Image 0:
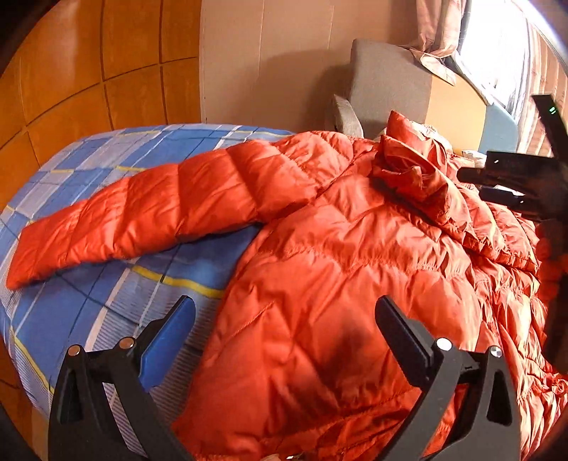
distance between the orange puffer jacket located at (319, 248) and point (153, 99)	1.169 m
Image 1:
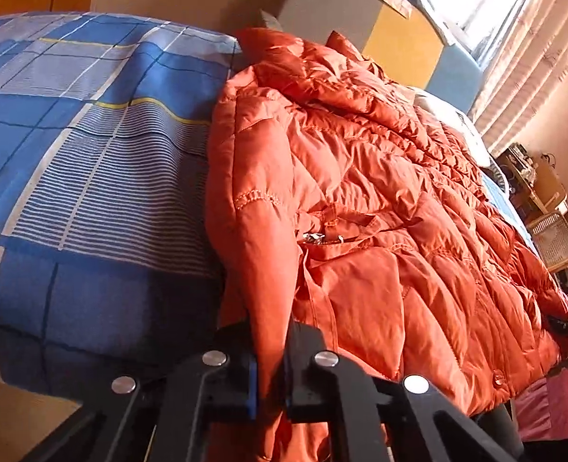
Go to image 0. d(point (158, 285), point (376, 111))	0.978 m
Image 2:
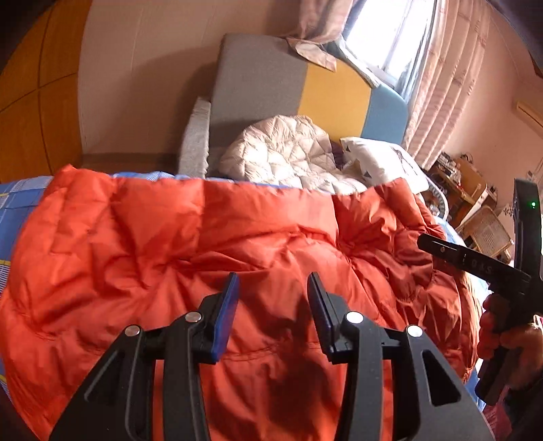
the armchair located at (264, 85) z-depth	0.708 m
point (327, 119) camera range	0.851 m
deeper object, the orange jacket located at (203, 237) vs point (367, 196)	Point (367, 196)
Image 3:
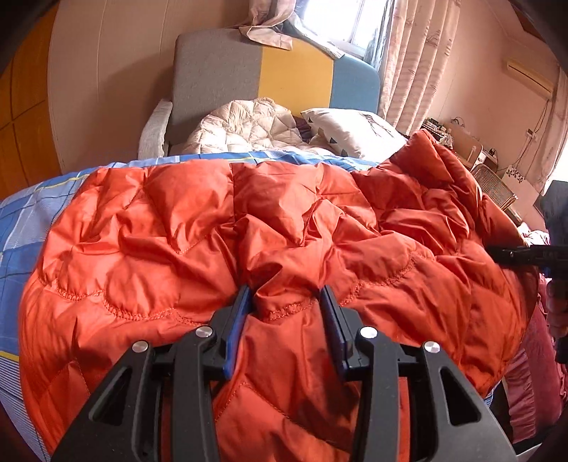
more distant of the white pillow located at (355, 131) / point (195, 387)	The white pillow located at (355, 131)
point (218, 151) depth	0.567 m
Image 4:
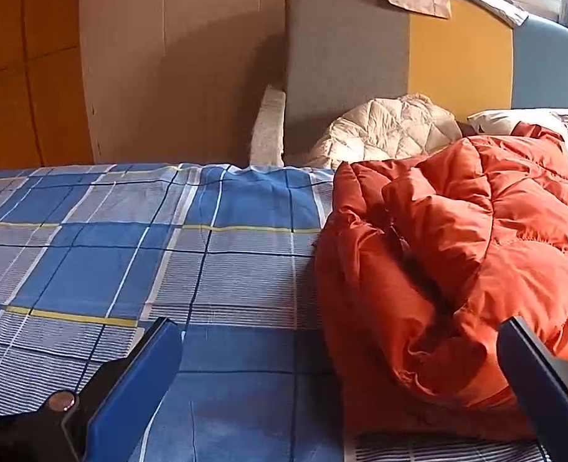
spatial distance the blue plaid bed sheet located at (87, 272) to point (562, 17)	1.748 m
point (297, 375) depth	0.271 m
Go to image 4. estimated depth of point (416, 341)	0.182 m
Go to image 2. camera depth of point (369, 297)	0.161 m
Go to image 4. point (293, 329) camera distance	0.312 m
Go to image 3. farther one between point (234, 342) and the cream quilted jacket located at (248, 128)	The cream quilted jacket located at (248, 128)
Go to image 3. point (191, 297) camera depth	0.117 m
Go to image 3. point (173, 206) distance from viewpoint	0.138 m
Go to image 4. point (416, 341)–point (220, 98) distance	1.426 m
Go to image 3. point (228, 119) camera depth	0.650 m
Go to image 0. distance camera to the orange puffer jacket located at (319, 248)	0.146 m
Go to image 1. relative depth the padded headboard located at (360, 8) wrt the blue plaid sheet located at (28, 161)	0.740 m
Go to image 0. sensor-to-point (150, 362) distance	0.061 m
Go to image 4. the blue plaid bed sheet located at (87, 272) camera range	0.372 m
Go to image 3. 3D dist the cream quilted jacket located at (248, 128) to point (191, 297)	0.720 m
